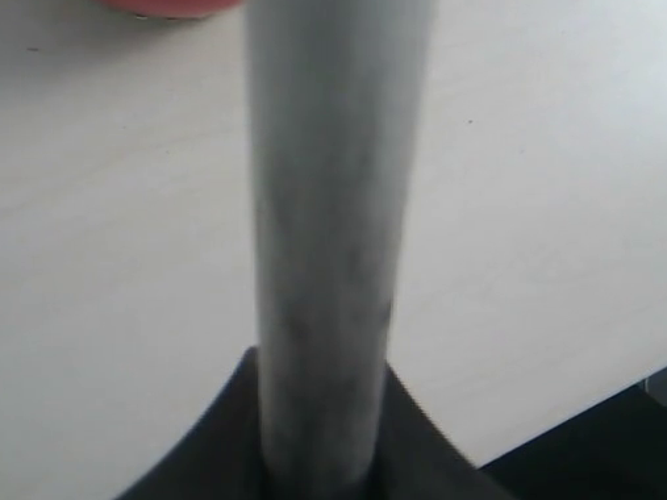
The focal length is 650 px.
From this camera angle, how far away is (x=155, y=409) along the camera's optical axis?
0.908ft

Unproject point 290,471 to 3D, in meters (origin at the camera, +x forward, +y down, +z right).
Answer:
(0.082, 0.028, -0.005)

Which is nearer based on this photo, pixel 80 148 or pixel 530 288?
pixel 80 148

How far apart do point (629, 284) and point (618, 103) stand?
0.091 m

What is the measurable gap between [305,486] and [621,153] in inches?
11.75

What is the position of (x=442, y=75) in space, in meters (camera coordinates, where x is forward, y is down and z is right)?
(0.305, -0.082, 0.052)

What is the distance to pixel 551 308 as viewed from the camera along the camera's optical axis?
322 millimetres

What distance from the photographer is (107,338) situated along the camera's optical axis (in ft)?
0.889

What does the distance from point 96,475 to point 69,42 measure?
0.180m

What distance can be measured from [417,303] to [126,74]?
16.5 cm

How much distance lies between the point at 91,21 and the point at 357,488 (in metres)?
0.243

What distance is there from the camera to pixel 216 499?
0.231 feet

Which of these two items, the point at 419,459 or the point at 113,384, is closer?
the point at 419,459

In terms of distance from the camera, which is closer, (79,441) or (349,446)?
(349,446)

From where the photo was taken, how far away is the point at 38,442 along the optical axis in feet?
0.872

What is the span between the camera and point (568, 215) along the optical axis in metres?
0.323

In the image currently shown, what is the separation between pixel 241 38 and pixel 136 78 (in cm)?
4.9

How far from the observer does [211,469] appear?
3.03 inches

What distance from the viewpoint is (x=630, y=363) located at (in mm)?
333

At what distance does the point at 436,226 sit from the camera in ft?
1.005

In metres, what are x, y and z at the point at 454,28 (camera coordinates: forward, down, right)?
(0.306, -0.105, 0.057)

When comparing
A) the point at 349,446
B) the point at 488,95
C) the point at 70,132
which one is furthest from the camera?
the point at 488,95

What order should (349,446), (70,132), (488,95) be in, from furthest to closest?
(488,95) > (70,132) > (349,446)
